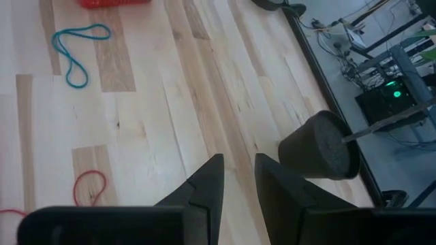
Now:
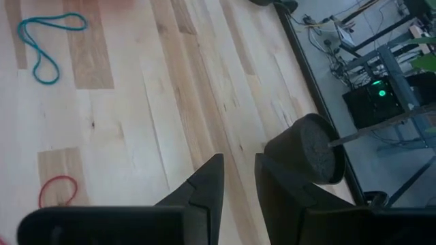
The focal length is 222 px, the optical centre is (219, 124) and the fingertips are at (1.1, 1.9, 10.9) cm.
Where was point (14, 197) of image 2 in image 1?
[53, 188]
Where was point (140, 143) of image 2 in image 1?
[161, 142]
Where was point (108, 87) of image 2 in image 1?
[130, 90]
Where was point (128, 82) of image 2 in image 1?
[148, 85]
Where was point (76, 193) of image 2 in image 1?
[105, 186]
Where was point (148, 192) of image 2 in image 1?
[169, 187]
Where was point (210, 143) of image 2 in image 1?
[226, 142]
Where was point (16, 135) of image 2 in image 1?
[53, 134]
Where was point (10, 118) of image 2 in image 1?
[48, 119]
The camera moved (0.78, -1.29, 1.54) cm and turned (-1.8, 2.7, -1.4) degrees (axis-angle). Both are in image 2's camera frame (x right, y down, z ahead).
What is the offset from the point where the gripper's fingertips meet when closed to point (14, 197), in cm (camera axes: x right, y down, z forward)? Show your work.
Same point in image 1: (53, 188)
Lens distortion: small
Without the rotation = (53, 188) rotated by (1.8, -2.7, 1.4) degrees = (36, 178)
Shift in x = 36 - 14 = 22 px
Pixels from centre = 36 - 219 = -183 px
Depth = (focal length × move right - pixels from centre × move ahead) / shift = (222 × 0.78 - (-183) × 1.54) / 22 = (173.16 - (-281.82)) / 22 = 454.98 / 22 = 20.7 cm
Right of the camera ≈ -19.3 cm
Down from the camera ≈ 6.9 cm
From the fingertips = (right, down, depth) - fingertips = (-19.3, 6.9, 20.7) - (1.1, 1.9, 10.9) = (-20.4, 5.0, 9.8) cm
If I closed now, would that point be between the fingertips? no
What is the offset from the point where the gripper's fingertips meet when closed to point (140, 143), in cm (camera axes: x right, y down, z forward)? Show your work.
Same point in image 1: (161, 142)
Lens distortion: small
Without the rotation = (161, 142) rotated by (1.8, -2.7, 1.4) degrees = (149, 134)
Shift in x = 149 - 140 = 9 px, too small to triangulate
Depth ≈ 29.8 cm
Right of the camera = (x - centre x) × depth / focal length = (140 - 219) × 29.8 / 222 = -10.6 cm
Down from the camera = (y - centre y) × depth / focal length = (143 - 124) × 29.8 / 222 = 2.6 cm
From the fingertips = (right, down, depth) - fingertips = (-10.6, 2.6, 29.8) - (1.1, 1.9, 10.9) = (-11.7, 0.7, 18.9) cm
If I closed now, would that point be between the fingertips? no
